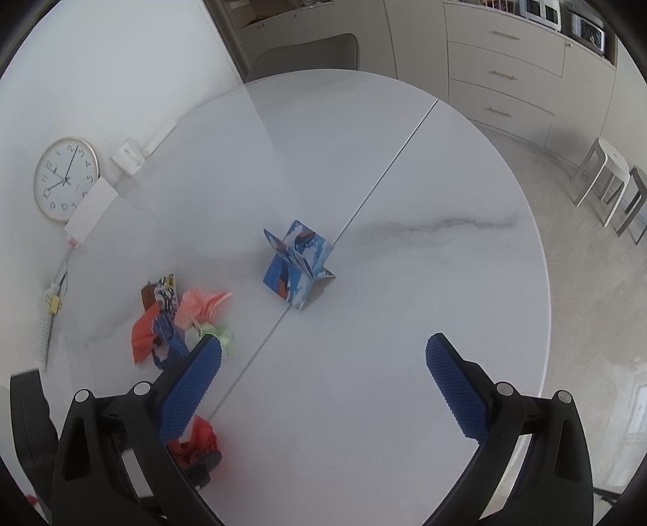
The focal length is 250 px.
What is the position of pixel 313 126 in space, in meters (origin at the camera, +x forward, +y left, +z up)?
(0.363, 0.014, 0.229)

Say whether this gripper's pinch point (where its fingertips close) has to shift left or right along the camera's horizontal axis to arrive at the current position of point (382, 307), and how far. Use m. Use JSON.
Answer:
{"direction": "right", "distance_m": 0.048}

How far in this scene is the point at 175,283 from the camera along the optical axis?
0.272m

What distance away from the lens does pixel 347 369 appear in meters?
0.181

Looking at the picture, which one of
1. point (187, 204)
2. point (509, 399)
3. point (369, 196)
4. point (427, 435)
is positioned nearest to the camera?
point (509, 399)

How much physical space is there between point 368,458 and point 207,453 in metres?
0.123

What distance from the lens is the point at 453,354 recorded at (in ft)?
0.276

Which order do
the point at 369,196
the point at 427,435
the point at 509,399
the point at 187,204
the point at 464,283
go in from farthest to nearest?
the point at 187,204 → the point at 369,196 → the point at 464,283 → the point at 427,435 → the point at 509,399

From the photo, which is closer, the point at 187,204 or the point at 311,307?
the point at 311,307

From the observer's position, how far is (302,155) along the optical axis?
327 millimetres

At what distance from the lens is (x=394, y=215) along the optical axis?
9.40 inches

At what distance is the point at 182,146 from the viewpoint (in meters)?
0.499

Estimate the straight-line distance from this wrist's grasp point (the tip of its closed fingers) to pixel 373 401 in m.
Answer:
0.081

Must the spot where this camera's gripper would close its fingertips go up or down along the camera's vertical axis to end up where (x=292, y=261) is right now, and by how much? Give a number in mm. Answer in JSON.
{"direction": "up", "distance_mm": 40}

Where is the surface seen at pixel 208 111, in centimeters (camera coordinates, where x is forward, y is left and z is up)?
(58.7, 34.0, 46.5)

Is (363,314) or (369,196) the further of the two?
(369,196)

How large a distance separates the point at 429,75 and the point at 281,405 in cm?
195.9

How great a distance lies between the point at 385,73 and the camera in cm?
142.8

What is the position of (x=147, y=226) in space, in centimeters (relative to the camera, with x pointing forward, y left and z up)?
(36.1, 31.1, 7.2)

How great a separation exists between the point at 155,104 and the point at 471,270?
37.10 inches

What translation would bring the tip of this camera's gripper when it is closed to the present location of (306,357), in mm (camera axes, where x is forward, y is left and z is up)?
(65, 14, -37)

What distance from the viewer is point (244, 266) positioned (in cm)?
25.5

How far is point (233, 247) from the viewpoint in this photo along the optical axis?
0.272 m

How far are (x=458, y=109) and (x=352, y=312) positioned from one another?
1.892m

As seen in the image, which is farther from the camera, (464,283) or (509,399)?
(464,283)

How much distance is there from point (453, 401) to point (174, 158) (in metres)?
0.641

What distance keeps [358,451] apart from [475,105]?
6.409 ft
